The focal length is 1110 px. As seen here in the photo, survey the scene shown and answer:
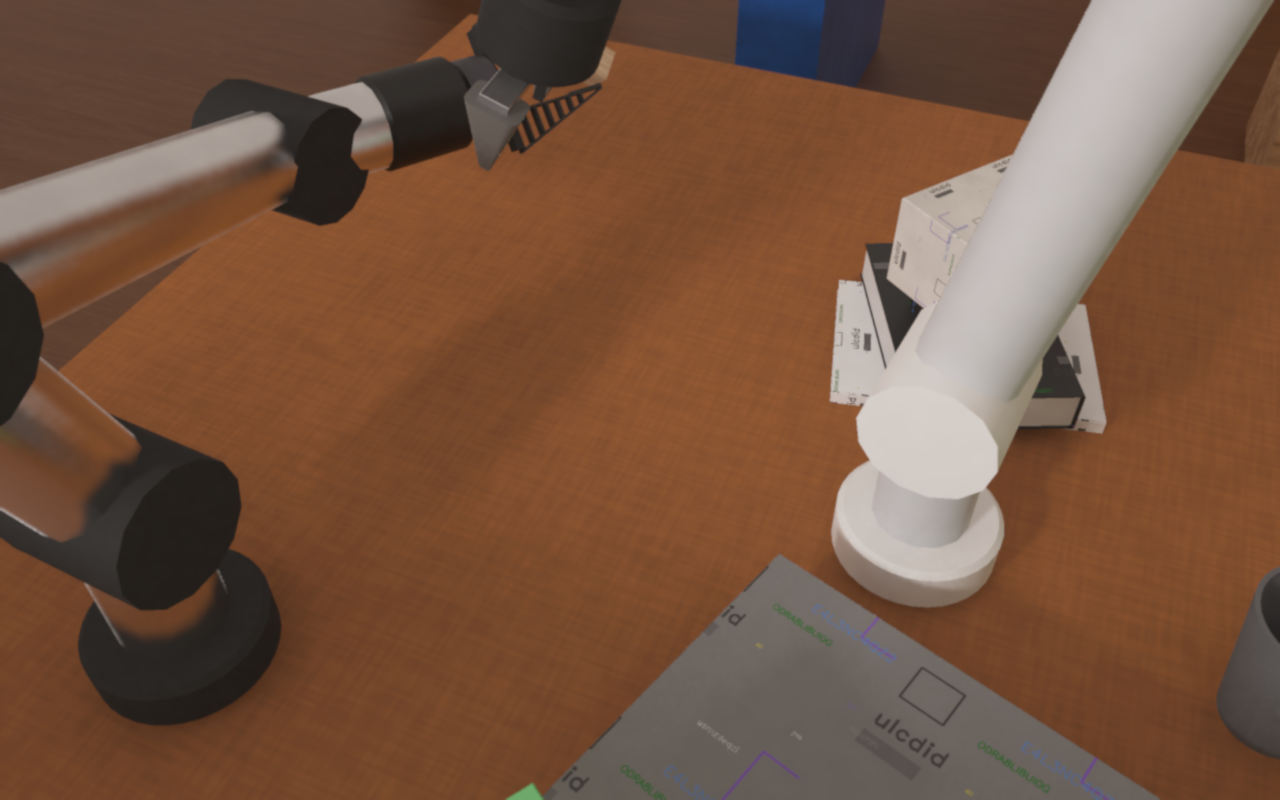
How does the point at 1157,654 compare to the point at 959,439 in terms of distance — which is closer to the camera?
the point at 959,439

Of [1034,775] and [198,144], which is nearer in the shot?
[1034,775]

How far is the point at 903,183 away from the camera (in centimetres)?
103.6

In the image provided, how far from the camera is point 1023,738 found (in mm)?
572

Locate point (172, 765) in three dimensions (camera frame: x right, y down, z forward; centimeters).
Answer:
(-26.2, 20.5, 62.4)

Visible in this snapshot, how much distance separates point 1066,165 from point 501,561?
1.380 ft

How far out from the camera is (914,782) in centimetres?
55.5

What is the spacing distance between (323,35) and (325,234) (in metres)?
1.77

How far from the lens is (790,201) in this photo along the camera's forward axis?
3.331 feet

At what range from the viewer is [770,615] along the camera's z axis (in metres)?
0.63

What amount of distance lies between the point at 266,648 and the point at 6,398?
0.852ft

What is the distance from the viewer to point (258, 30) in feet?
8.43

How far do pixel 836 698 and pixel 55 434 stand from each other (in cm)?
40.2

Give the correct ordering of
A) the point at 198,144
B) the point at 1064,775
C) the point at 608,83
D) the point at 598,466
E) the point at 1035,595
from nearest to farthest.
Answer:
1. the point at 1064,775
2. the point at 198,144
3. the point at 1035,595
4. the point at 598,466
5. the point at 608,83

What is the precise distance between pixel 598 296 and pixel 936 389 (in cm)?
39.3

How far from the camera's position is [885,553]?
68.4cm

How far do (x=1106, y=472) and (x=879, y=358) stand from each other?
0.589ft

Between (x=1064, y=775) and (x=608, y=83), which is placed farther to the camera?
(x=608, y=83)

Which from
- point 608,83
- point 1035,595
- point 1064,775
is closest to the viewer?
point 1064,775

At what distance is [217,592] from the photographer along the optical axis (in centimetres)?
63.9

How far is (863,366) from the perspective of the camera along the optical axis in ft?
2.76

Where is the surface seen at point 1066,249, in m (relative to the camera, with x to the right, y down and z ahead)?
(0.196, -0.069, 0.512)

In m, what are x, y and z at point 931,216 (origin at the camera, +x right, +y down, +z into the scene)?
(0.195, -0.123, 0.743)
